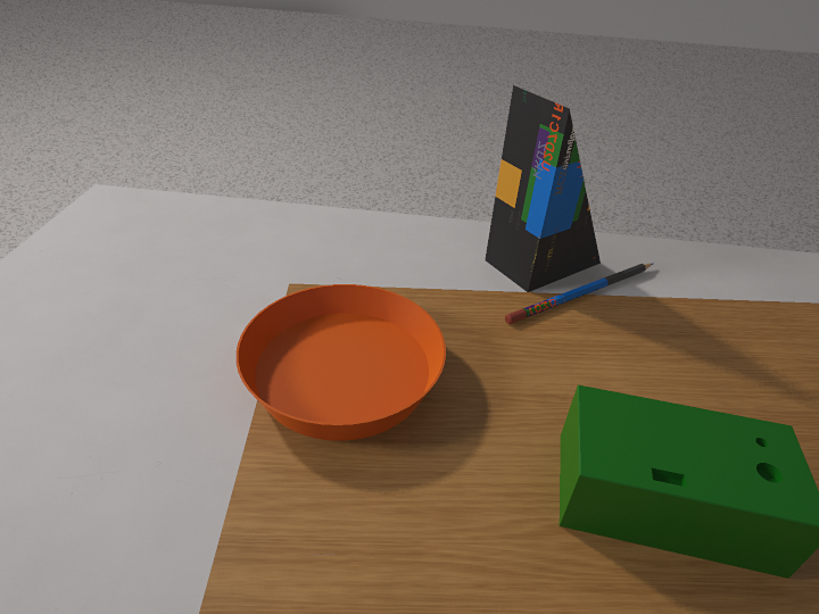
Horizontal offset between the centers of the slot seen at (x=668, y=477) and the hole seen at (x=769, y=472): 46 mm
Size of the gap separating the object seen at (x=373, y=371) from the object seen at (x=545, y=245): 96 mm
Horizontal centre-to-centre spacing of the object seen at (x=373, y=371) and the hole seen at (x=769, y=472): 213 mm
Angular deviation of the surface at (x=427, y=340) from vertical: 22 deg
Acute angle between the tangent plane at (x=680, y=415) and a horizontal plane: 0 deg
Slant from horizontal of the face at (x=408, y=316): 68 deg
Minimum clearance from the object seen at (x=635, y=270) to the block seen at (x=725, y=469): 92 mm
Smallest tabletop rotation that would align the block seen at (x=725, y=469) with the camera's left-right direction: 13 deg
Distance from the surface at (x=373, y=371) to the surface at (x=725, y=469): 181 mm
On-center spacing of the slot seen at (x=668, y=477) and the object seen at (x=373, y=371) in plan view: 175 mm
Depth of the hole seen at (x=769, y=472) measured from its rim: 5 mm
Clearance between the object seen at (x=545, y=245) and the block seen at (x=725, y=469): 131 mm
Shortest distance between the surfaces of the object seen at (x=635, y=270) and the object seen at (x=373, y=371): 61 mm
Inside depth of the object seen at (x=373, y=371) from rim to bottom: 18 mm
